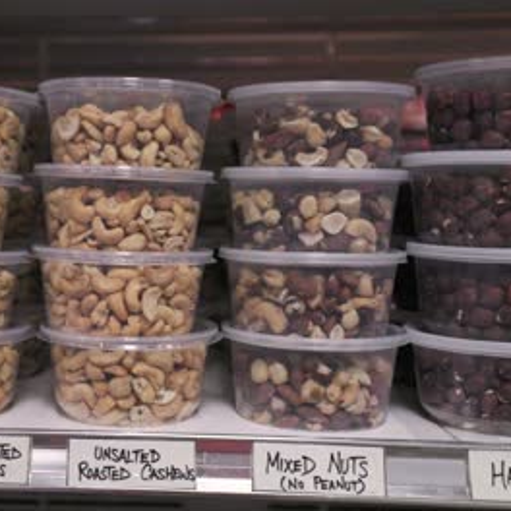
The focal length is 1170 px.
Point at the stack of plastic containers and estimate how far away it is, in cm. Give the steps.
Location: (314, 252)
Endpoints: (310, 426), (318, 82)
Size in the image = √((318 - 310)² + (426 - 82)²) = 344 px
Actual size ≈ 22.1 cm
Depth = focal length · actual size / size in the image = 1170 · 22.1 / 344 = 75.2 cm
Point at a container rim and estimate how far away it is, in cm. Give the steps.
Location: (316, 343)
Endpoints: (223, 335), (407, 343)
Size in the image = √((407 - 223)² + (343 - 335)²) = 184 px
Actual size ≈ 11.9 cm
Depth = focal length · actual size / size in the image = 1170 · 11.9 / 184 = 75.7 cm
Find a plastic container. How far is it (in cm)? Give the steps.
Location: (312, 208)
Endpoints: (233, 208), (393, 210)
Size in the image = √((393 - 233)² + (210 - 208)²) = 160 px
Actual size ≈ 10.3 cm
Depth = focal length · actual size / size in the image = 1170 · 10.3 / 160 = 75.3 cm
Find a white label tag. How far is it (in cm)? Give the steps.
Location: (318, 469)
Endpoints: (252, 465), (384, 473)
Size in the image = √((384 - 252)² + (473 - 465)²) = 132 px
Actual size ≈ 7.8 cm
Depth = focal length · actual size / size in the image = 1170 · 7.8 / 132 = 69.1 cm
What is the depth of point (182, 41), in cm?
96.2
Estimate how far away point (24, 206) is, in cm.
88.5
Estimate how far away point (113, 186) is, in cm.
74.9
